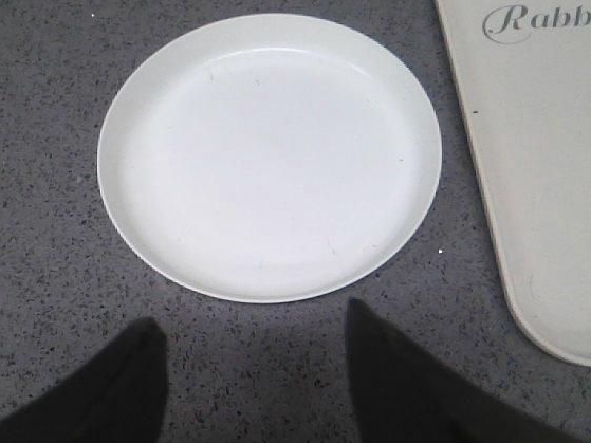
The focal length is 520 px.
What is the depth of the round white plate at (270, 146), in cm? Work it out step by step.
Real size ≈ 18.3 cm
Opposite edges: (98, 158), (440, 158)
Apparent size = 440 - 98 = 342 px
Distance = focal length * real size / apparent size = 520 * 18.3 / 342 = 27.8 cm
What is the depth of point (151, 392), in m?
0.106
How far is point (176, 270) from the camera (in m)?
0.260
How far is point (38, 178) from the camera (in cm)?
30.7
